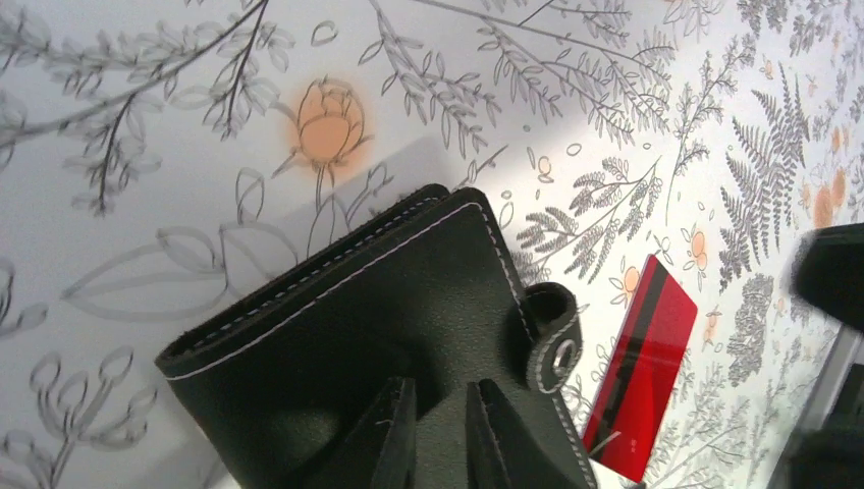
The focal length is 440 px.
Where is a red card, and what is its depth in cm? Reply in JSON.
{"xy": [631, 401], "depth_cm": 18.0}
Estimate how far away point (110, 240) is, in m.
0.079
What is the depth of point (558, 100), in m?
0.146
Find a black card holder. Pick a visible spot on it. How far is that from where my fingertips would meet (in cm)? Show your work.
Where the fingertips would meet: at (442, 402), depth ≈ 9.5 cm
Black card holder: at (406, 305), depth ≈ 9.6 cm
Forward = object depth - fingertip depth = 9.6 - 9.5 = 0.1 cm
Right of the fingertips ≈ -0.8 cm
Down from the fingertips ≈ -2.1 cm
Total distance = √(forward² + right² + down²) = √(0.1² + (-0.8)² + (-2.1)²) = 2.2 cm
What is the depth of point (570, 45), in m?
0.148
